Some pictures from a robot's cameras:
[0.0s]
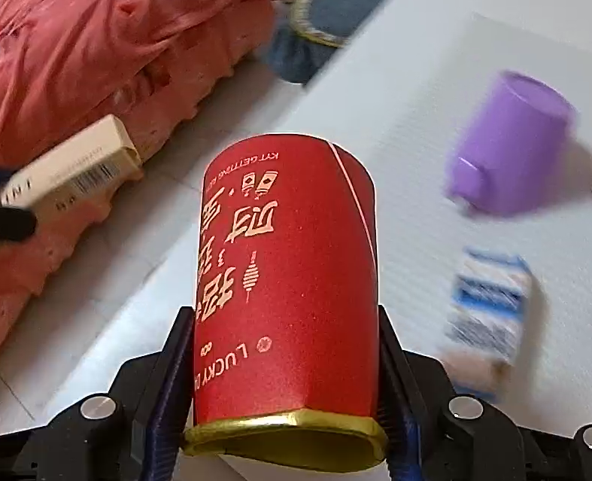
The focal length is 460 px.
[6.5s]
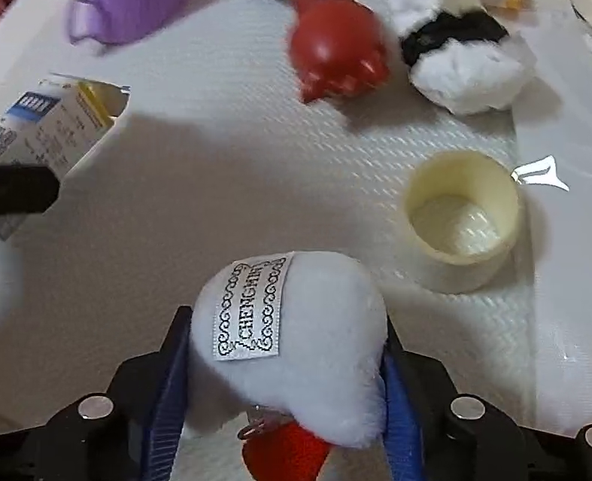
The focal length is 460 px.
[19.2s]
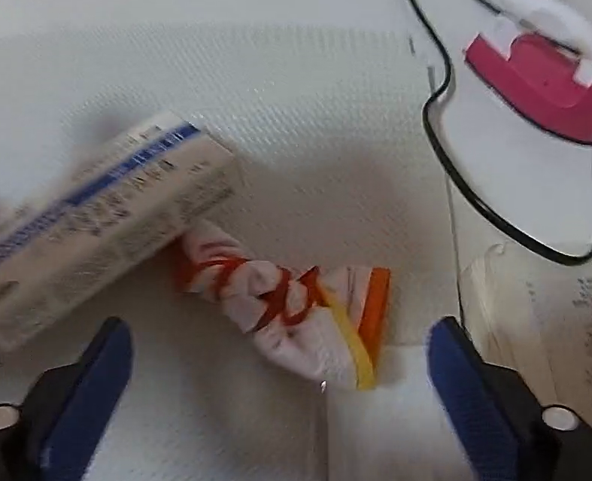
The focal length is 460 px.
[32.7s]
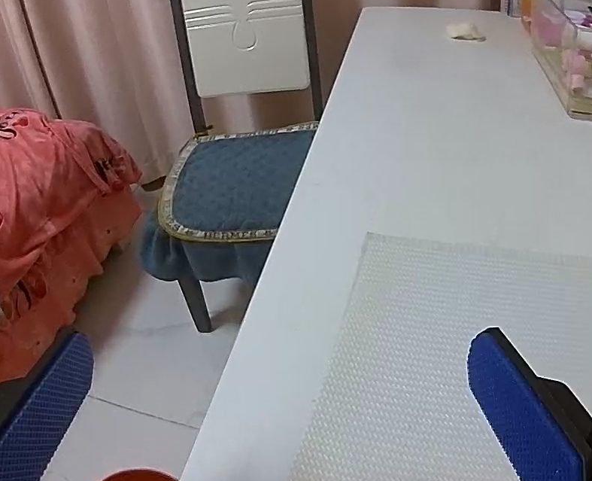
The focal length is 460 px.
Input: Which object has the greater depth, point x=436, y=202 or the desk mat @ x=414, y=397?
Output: point x=436, y=202
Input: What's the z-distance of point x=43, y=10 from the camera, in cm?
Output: 128.5
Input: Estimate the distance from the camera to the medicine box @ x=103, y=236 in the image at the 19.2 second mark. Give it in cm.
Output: 14.5
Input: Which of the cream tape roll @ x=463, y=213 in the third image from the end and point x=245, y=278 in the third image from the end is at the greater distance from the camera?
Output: cream tape roll @ x=463, y=213 in the third image from the end
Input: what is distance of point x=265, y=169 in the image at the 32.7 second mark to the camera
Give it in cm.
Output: 109.6
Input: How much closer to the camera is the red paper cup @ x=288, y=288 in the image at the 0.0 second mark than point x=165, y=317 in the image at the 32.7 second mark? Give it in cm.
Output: 124.1
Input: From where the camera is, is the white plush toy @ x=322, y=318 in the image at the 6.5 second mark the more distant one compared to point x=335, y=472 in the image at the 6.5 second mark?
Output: No
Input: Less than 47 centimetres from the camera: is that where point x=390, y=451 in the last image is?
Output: Yes
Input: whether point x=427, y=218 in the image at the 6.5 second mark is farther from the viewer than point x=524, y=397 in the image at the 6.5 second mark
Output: Yes
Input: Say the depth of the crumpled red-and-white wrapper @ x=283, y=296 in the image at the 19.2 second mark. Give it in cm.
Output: 14.7
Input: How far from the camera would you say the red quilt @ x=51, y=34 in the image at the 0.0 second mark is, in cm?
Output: 91.5
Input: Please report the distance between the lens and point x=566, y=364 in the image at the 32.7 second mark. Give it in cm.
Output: 32.4
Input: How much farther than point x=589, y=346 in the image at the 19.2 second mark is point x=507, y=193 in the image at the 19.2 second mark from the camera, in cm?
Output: 6.1
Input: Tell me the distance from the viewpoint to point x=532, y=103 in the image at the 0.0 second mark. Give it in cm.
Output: 23.4
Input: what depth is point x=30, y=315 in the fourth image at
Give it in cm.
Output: 106.6
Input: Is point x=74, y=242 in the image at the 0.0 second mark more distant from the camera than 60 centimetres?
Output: Yes
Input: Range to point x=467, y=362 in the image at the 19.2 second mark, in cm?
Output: 9.5
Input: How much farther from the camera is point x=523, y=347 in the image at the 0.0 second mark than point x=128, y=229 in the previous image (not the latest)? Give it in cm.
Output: 7.7
